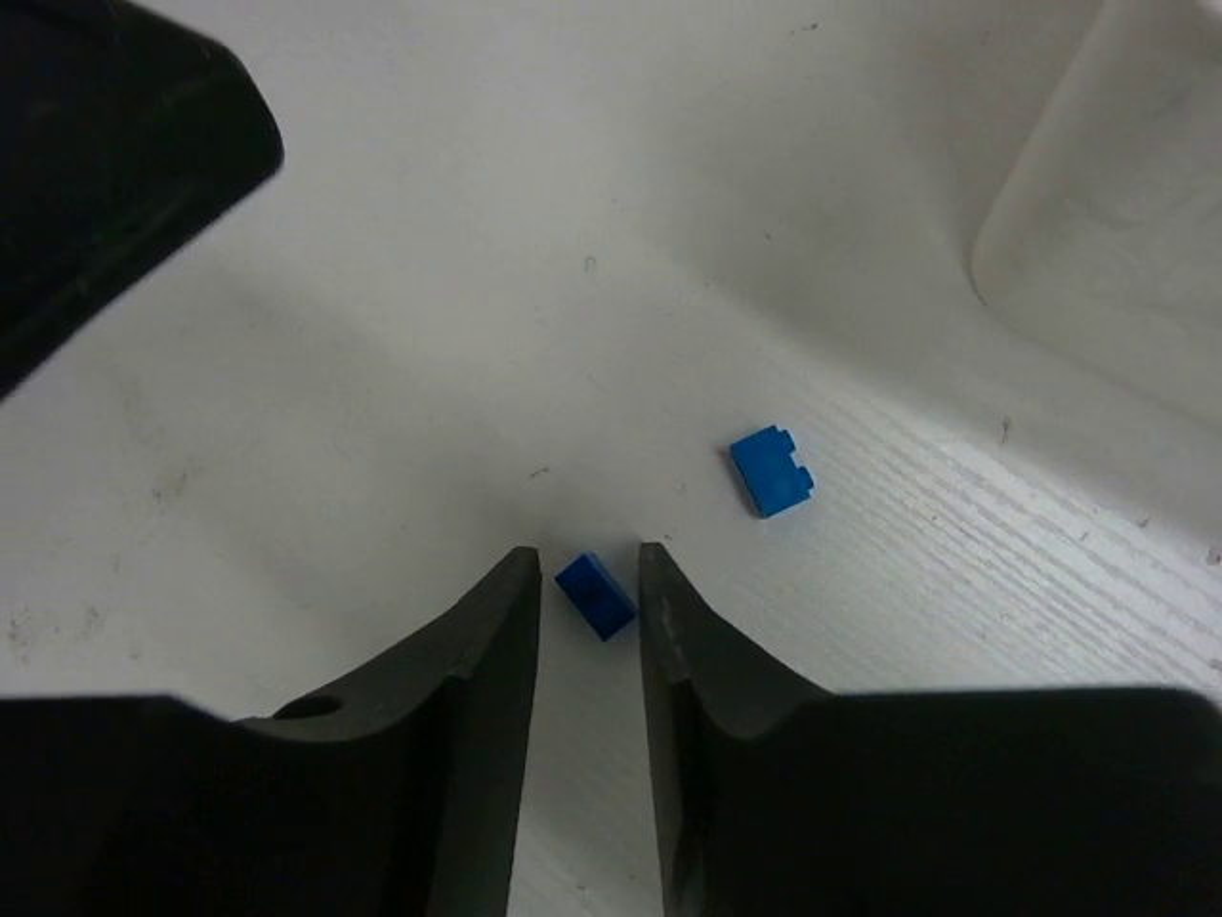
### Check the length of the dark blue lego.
That's around 0.017 metres.

